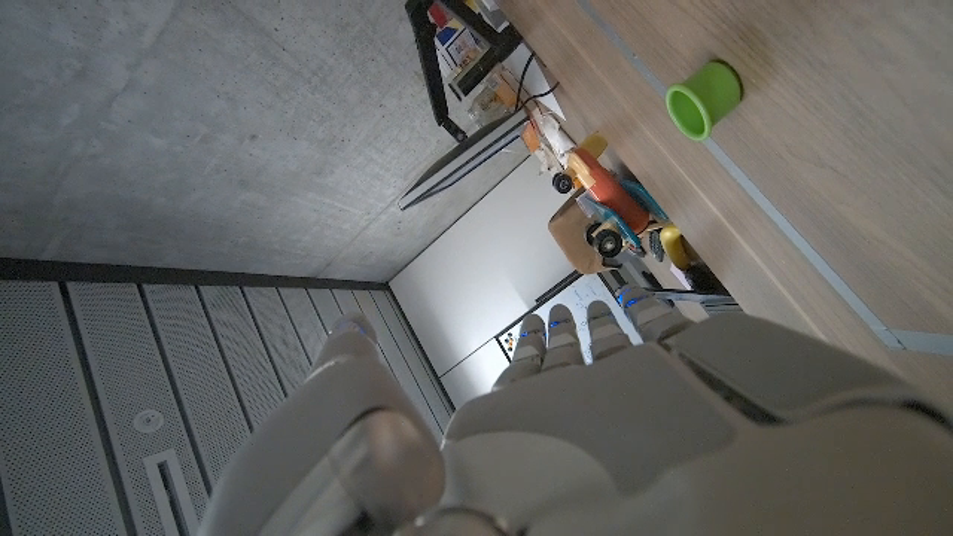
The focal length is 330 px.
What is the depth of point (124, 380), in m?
1.11
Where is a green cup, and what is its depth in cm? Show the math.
Position in the image: (705, 99)
Edges: (686, 79), (724, 117)
Size in pixels = √((724 − 686)² + (117 − 79)²) = 54 px
Real size ≈ 4.1 cm
Depth = focal length × real size ÷ size in pixels = 330 × 4.1 ÷ 54 = 25.1 cm
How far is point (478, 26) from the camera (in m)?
0.77
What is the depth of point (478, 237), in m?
2.61
